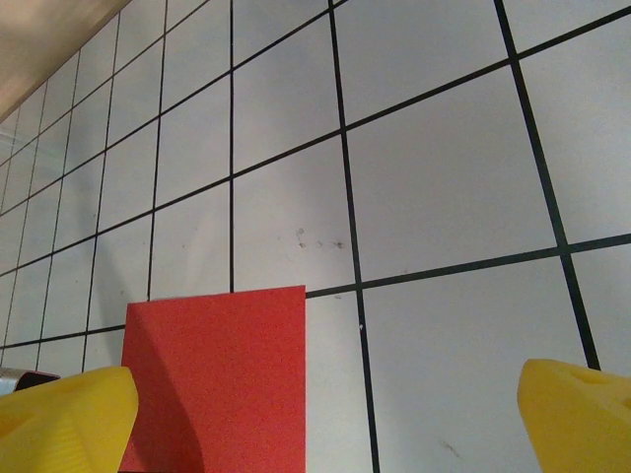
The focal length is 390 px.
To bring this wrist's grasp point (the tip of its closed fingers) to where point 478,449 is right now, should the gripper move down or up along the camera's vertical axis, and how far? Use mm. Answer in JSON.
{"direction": "down", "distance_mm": 57}

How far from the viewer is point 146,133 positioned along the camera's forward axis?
38.8 cm

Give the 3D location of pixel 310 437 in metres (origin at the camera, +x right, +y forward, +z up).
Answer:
(-0.003, 0.215, -0.109)

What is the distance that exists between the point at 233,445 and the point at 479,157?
223 mm

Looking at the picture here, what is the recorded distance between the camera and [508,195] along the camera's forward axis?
183mm

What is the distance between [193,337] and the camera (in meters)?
0.29

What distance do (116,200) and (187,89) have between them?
0.442 feet

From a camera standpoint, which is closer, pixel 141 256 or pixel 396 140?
pixel 396 140

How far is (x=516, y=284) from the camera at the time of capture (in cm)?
17.3

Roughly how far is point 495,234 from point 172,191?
10.50 inches

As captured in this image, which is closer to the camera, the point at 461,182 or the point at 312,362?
the point at 461,182

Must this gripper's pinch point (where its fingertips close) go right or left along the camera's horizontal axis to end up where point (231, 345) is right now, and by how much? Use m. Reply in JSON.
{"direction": "left", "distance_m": 0.059}

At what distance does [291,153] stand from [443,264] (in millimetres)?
133

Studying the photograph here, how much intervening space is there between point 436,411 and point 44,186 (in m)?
0.55

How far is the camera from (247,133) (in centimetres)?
29.9

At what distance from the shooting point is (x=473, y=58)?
0.21 metres

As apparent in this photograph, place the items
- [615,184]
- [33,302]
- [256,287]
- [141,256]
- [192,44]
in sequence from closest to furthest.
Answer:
1. [615,184]
2. [256,287]
3. [141,256]
4. [192,44]
5. [33,302]

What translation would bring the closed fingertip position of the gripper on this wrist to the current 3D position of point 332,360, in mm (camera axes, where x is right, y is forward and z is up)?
(8, 124, -32)

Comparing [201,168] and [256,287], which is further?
[201,168]

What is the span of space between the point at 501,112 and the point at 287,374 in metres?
0.18

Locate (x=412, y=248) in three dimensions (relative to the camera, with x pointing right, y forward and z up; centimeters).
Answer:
(5.1, 20.4, -0.4)

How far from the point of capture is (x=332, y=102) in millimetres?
257

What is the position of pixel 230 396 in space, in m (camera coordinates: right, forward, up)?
(-0.056, 0.254, -0.102)

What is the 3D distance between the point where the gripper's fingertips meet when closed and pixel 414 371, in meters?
0.11

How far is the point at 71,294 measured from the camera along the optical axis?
409mm

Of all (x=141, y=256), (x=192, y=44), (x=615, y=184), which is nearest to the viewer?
(x=615, y=184)

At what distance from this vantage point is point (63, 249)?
0.45 metres
